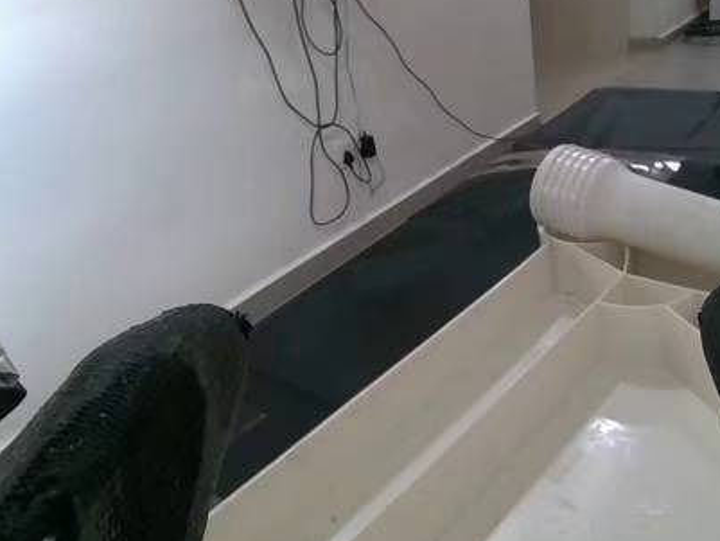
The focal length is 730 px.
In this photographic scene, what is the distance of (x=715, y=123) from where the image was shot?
2.080ft

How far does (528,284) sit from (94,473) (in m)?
0.33

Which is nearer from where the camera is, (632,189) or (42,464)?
(42,464)

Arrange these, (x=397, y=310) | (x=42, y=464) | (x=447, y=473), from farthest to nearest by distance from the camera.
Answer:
1. (x=397, y=310)
2. (x=447, y=473)
3. (x=42, y=464)

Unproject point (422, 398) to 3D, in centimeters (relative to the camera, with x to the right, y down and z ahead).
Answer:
(2.9, 5.7, 32.8)

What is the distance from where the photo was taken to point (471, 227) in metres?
0.51

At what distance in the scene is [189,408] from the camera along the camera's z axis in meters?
0.08

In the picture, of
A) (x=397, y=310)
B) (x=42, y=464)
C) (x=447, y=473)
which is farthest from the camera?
(x=397, y=310)

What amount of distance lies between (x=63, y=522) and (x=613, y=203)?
0.37 metres

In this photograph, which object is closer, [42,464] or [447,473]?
[42,464]

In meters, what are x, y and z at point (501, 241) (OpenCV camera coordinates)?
(0.095, -0.019, 0.476)

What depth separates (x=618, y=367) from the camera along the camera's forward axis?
13.33 inches

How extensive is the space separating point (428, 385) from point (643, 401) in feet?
0.32

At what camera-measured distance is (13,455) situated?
67mm

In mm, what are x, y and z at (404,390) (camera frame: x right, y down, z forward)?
(21, 53, 321)

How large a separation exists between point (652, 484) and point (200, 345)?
24.2 centimetres

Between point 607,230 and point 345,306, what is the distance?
0.543 ft

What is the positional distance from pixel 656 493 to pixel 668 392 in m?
0.06

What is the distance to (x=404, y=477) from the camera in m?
0.32

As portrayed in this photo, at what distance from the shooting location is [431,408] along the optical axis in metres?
0.33

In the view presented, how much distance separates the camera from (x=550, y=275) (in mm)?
393

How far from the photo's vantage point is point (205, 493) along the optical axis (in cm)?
8.7
